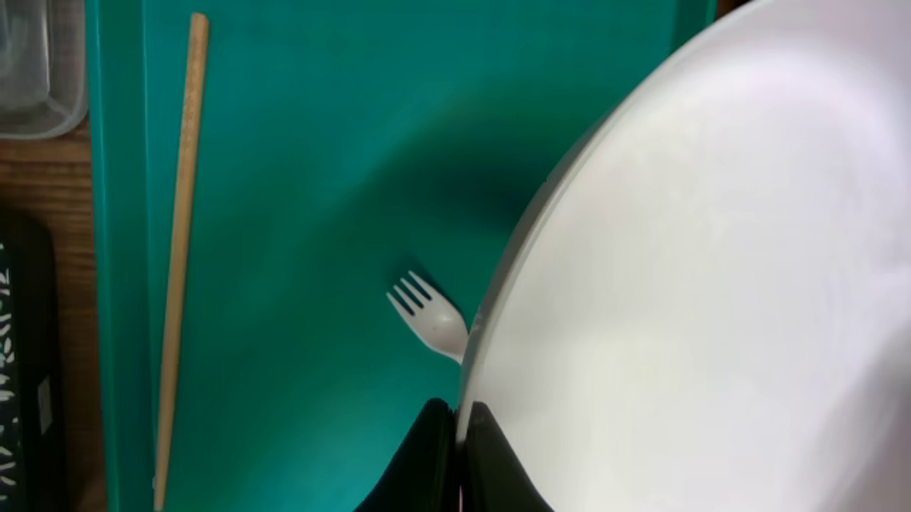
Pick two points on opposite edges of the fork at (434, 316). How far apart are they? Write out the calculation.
Actual span ≈ 2.5 cm
Opposite edges: (416, 335), (448, 303)
Span in pixels = √((448 - 416)² + (335 - 303)²) = 45 px
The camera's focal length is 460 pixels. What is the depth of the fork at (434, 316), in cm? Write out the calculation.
Distance from the camera = focal length · actual span / span in pixels = 460 · 2.5 / 45 = 25.6 cm
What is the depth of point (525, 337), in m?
0.097
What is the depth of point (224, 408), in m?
0.237
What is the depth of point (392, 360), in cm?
25.7
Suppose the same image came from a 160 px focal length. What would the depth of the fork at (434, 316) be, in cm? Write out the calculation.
Distance from the camera = focal length · actual span / span in pixels = 160 · 2.5 / 45 = 8.9 cm
